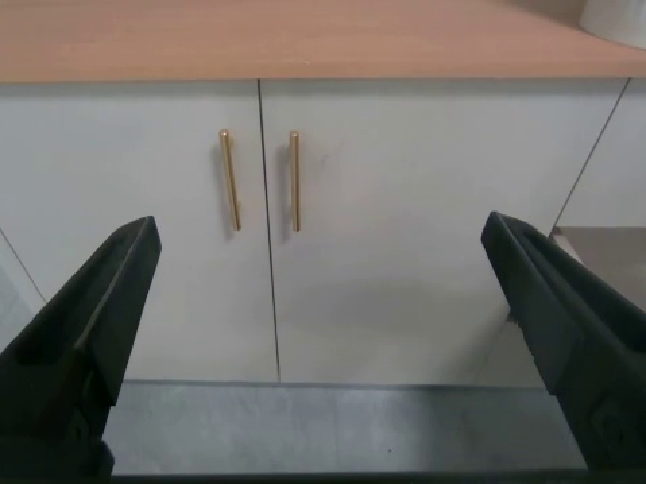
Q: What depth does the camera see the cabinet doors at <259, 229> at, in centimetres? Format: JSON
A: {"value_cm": 63.0}
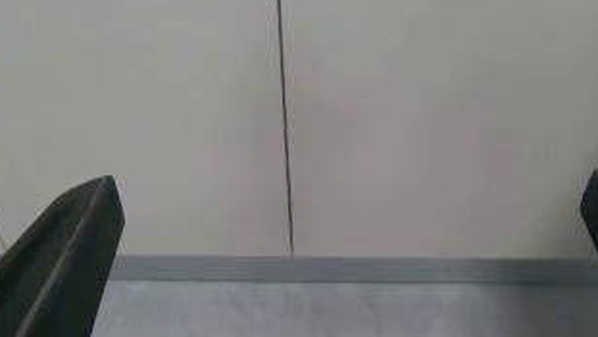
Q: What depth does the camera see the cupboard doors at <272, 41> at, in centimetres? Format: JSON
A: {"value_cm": 66.9}
